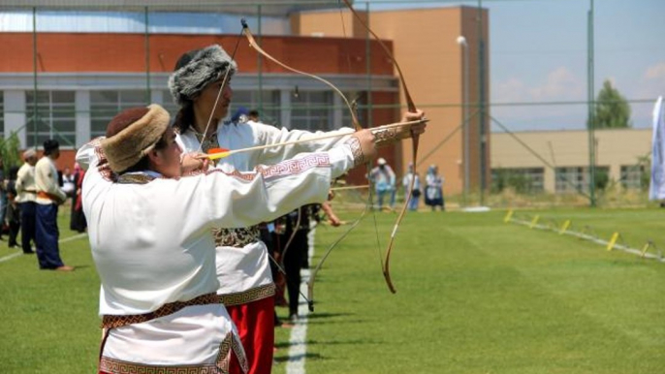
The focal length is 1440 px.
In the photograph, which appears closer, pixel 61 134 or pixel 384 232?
pixel 384 232

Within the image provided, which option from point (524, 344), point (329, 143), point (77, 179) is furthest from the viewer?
point (77, 179)

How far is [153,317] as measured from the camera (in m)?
4.87

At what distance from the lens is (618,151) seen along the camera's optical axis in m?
52.2

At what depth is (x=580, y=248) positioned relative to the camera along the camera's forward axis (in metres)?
23.4

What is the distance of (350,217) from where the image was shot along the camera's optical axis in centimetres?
3475

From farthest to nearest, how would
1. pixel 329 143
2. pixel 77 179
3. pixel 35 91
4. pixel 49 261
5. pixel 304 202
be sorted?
pixel 35 91 > pixel 77 179 > pixel 49 261 > pixel 329 143 > pixel 304 202

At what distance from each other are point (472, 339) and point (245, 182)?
7592 millimetres

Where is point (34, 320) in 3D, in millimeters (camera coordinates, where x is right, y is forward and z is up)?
(-2880, 13914, -1288)

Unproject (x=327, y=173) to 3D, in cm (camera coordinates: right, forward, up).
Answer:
(-2, 481, 4)

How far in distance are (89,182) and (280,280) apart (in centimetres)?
918

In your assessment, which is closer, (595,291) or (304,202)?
(304,202)

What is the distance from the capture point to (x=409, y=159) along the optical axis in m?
48.8

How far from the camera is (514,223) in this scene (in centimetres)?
3347

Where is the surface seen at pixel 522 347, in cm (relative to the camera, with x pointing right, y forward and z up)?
(152, 1148, -128)

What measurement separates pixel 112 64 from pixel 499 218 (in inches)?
531

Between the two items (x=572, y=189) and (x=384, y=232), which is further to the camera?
(x=572, y=189)

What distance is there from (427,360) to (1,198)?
1572cm

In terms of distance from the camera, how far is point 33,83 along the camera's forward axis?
40344 millimetres

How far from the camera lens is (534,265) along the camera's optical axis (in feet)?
65.9

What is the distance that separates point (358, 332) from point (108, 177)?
25.5 feet

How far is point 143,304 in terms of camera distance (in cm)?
484

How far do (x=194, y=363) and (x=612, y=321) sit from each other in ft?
29.1
